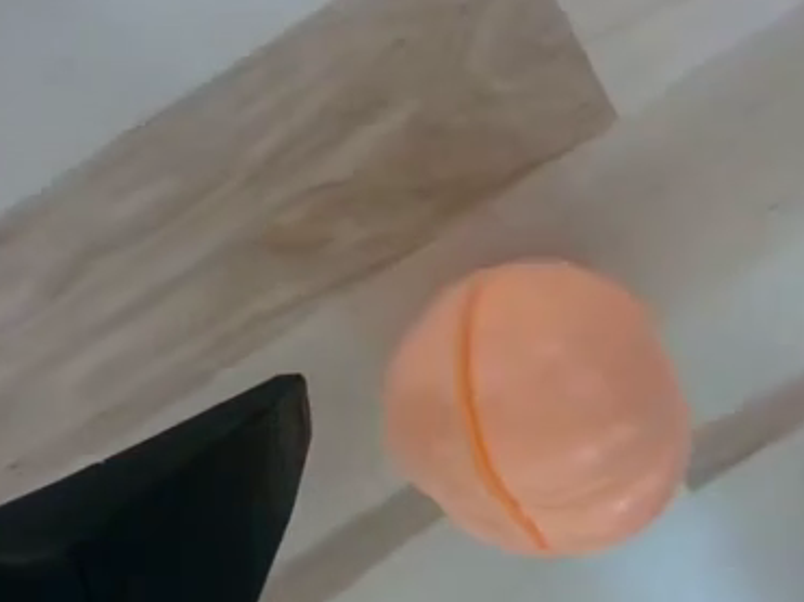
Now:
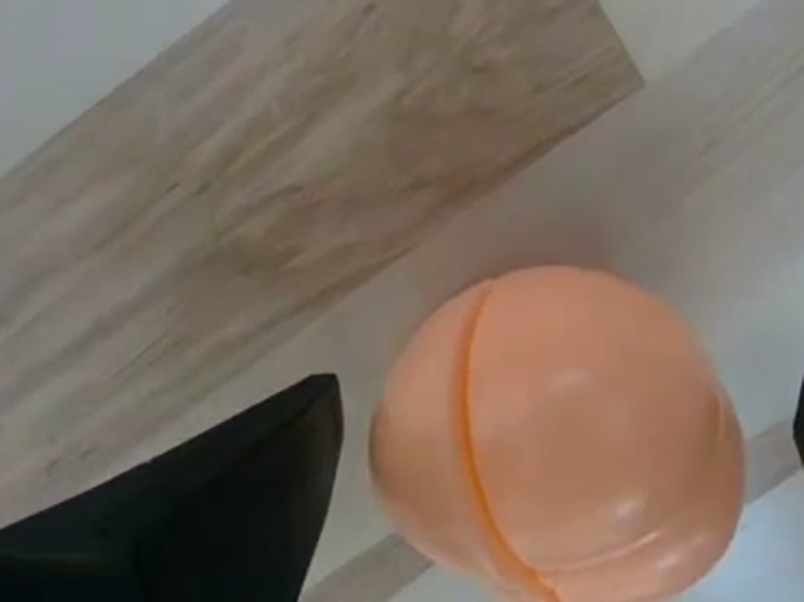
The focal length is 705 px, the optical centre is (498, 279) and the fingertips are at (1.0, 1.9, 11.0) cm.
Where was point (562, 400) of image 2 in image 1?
[545, 368]
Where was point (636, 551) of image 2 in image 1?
[596, 491]
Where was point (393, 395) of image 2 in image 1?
[408, 357]
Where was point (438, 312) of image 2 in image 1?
[444, 297]
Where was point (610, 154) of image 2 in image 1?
[589, 174]
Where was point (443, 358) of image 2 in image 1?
[451, 328]
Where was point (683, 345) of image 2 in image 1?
[643, 331]
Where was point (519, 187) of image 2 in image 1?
[514, 197]
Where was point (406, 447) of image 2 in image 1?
[419, 400]
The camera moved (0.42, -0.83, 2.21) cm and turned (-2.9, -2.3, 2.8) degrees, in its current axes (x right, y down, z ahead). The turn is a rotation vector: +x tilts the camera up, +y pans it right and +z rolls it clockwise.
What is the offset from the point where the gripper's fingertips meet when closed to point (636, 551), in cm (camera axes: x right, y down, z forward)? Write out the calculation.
In image 1: (596, 491)
Lens distortion: small
Without the rotation = (596, 491) rotated by (2.9, 2.3, -2.8) degrees = (633, 448)
Shift in y = 448 - 551 = -103 px
Pixels from centre = 448 - 279 = 169 px
Depth = (focal length * move down - pixels from centre * move ahead) / shift = (705 * (-0.83) - 169 * 2.21) / (-103) = (-585.15 - 373.49) / (-103) = -958.64 / (-103) = 9.3 cm
Right of the camera = (x - centre x) * depth / focal length = (636 - 498) * 9.3 / 705 = 1.8 cm
Down from the camera = (y - centre y) * depth / focal length = (551 - 279) * 9.3 / 705 = 3.6 cm
From the fingertips = (right, down, depth) - fingertips = (1.8, 3.6, 9.3) - (1.0, 1.9, 11.0) = (0.8, 1.7, -1.7) cm
Between the fingers? maybe
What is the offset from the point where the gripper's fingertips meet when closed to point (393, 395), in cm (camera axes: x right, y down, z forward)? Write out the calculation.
In image 1: (408, 357)
Lens distortion: small
Without the rotation = (408, 357) rotated by (2.9, 2.3, -2.8) degrees = (440, 324)
Shift in y = 324 - 395 = -71 px
Pixels from centre = 324 - 279 = 45 px
Depth = (focal length * move down - pixels from centre * move ahead) / shift = (705 * (-0.83) - 45 * 2.21) / (-71) = (-585.15 - 99.45) / (-71) = -684.6 / (-71) = 9.6 cm
Right of the camera = (x - centre x) * depth / focal length = (393 - 498) * 9.6 / 705 = -1.4 cm
Down from the camera = (y - centre y) * depth / focal length = (395 - 279) * 9.6 / 705 = 1.6 cm
From the fingertips = (right, down, depth) - fingertips = (-1.4, 1.6, 9.6) - (1.0, 1.9, 11.0) = (-2.4, -0.3, -1.4) cm
Between the fingers? maybe
